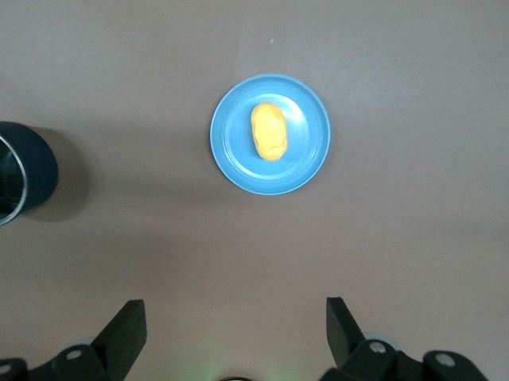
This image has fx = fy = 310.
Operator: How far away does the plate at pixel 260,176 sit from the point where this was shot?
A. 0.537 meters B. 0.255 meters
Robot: A
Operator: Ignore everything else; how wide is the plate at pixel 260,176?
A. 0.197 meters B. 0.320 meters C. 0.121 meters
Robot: A
